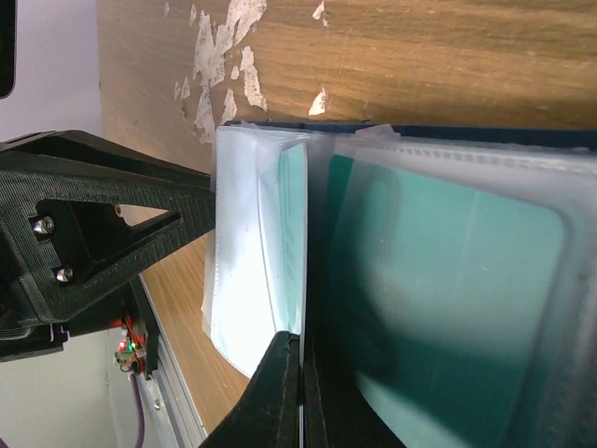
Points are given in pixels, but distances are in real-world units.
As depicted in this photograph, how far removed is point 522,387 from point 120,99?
42.8 cm

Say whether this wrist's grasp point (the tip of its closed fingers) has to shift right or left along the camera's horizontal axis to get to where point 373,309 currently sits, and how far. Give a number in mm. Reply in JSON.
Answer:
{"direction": "right", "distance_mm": 17}

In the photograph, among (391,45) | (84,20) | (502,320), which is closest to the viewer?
(502,320)

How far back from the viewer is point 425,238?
0.074 m

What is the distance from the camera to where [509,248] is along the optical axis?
61 millimetres

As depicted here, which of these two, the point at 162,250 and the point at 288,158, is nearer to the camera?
the point at 288,158

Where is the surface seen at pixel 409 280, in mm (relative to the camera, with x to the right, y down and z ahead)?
(24, 12, 79)

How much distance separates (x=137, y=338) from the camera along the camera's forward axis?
1.195 ft

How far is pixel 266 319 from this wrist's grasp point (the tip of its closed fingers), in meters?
0.039

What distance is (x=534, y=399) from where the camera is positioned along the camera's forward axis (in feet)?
0.200

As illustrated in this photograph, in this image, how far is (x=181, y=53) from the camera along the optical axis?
208mm

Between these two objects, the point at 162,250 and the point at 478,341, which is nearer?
the point at 478,341

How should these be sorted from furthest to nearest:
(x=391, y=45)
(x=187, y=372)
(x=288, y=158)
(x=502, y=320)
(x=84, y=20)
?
(x=84, y=20)
(x=187, y=372)
(x=288, y=158)
(x=391, y=45)
(x=502, y=320)

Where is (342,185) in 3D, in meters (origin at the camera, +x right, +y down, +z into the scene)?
(0.011, -0.010, 0.094)

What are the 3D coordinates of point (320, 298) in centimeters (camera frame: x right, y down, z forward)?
(0.6, 2.1, 10.6)

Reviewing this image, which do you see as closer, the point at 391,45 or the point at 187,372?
the point at 391,45

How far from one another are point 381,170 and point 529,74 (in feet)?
0.106

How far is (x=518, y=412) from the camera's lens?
63mm

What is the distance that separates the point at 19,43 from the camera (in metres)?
0.488

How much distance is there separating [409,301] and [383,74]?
5.4 centimetres

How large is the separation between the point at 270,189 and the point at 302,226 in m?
0.027

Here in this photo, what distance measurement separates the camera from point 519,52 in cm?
6.2

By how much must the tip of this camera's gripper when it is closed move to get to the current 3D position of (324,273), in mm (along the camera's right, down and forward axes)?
(6, -19, 7)

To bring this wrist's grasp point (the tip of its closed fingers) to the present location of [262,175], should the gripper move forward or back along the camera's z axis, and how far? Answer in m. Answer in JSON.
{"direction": "forward", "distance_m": 0.030}

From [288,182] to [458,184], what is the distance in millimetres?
55

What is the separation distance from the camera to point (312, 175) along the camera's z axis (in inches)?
4.11
